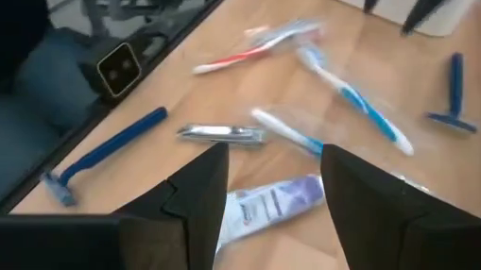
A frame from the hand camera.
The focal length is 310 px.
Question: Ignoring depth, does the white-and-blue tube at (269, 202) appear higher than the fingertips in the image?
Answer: no

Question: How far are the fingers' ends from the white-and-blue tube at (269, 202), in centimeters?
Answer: 12.7

